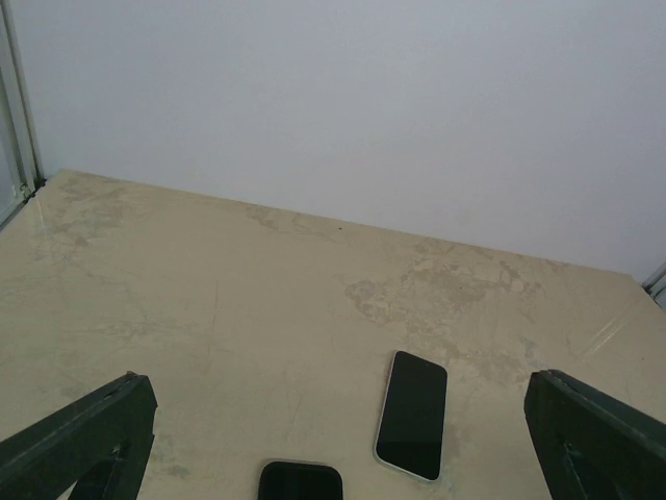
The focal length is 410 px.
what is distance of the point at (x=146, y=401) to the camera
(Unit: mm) About 92mm.
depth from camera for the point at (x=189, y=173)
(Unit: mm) Depth: 644mm.
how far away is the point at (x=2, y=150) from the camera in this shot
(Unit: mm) 551mm, roughly.
